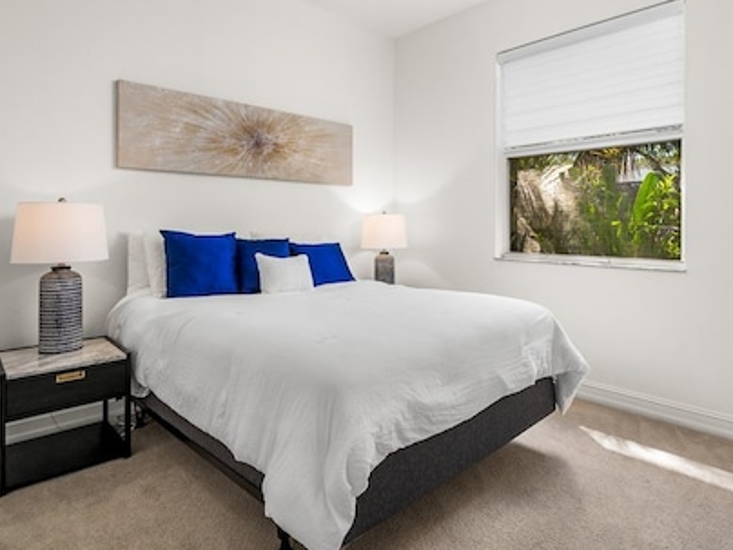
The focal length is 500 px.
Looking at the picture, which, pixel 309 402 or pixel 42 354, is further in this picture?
pixel 42 354

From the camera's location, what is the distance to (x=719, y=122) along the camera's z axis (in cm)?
250

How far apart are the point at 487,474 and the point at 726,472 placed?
1092 mm

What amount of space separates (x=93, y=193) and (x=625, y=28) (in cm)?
334

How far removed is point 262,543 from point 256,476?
25 centimetres

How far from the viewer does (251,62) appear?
3.50 metres

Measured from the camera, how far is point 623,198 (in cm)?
309

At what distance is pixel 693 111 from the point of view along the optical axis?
8.53 ft

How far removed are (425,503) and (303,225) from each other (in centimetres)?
234

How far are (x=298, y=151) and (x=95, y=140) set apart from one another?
4.44ft

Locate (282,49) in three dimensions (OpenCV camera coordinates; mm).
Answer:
(-623, -1698, 3654)

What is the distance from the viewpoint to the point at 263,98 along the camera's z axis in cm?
359

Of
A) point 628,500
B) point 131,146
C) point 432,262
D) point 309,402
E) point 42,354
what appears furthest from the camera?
point 432,262

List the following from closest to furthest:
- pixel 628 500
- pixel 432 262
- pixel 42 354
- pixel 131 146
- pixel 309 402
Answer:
pixel 309 402 → pixel 628 500 → pixel 42 354 → pixel 131 146 → pixel 432 262

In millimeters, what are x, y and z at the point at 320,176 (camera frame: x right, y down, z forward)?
(-351, -784, 3895)

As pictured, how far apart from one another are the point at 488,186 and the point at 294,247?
5.02 ft

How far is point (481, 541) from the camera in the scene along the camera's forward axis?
1798 mm

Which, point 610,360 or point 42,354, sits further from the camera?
point 610,360

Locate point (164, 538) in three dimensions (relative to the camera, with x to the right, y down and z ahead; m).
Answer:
(-0.70, 0.92, 1.90)

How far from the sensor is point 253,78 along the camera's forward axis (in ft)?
11.6

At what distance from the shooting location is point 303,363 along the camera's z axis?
1662mm

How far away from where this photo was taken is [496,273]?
371cm

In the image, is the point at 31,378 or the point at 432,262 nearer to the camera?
the point at 31,378
